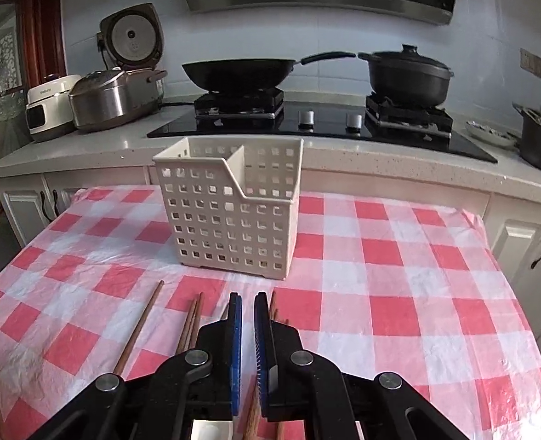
- is point (419, 389) further away than 40 cm from cam
- No
- Does point (405, 14) appear closer to the camera than point (306, 397) in this picture?
- No
- Under 10 cm from the camera, point (356, 359)?
- No
- does the camera sit more than 20 cm from point (41, 174)
- Yes
- From the camera, how far is point (39, 245)? Tell me briefly.
- Estimated at 38.5 cm.
- How far is point (41, 174) located from point (419, 389)? Tell me briefly.
- About 93.5 cm apart.
- Checking: how far is point (162, 335) from my camera right now? Tell me briefly.
- Looks like 25.7 cm.
- How far is point (356, 359) to point (39, 245)? Tell me briefly.
- 52.7 cm
